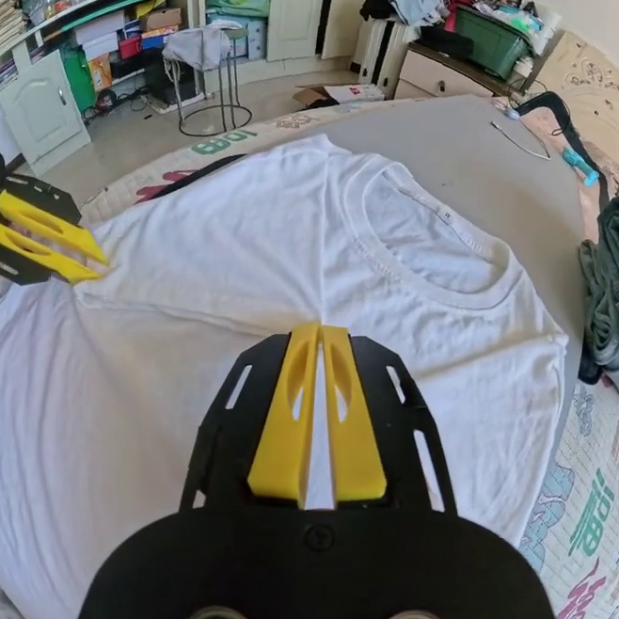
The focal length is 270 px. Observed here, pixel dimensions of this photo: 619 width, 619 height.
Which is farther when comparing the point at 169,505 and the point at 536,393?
the point at 536,393

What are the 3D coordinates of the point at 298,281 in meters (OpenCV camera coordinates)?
(-0.010, -0.025, 0.236)

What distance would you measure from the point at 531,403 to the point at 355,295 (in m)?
0.220

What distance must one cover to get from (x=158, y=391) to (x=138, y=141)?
5.915 ft

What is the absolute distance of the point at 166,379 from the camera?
0.188 m

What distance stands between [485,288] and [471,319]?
0.179ft

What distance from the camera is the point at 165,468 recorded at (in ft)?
0.524

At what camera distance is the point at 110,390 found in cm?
17.8

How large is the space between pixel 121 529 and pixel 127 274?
22.2 cm

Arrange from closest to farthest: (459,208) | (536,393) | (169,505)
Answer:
(169,505), (536,393), (459,208)

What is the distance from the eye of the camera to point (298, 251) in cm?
25.0

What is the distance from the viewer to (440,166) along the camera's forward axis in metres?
0.385

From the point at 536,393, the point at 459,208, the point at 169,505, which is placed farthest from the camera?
the point at 459,208

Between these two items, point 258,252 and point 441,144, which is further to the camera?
point 441,144

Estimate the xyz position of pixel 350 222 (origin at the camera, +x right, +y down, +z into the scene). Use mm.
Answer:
(43, -94, 276)

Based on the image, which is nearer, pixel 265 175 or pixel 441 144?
pixel 265 175

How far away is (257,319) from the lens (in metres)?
0.217

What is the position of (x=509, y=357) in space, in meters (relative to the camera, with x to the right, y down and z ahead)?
(0.205, 0.046, 0.223)

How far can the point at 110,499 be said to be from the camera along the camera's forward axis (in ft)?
0.460

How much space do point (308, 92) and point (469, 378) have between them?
5.689 feet

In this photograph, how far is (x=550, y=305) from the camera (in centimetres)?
28.1

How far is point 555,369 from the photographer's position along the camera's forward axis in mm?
224

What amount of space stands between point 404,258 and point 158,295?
24.1 cm
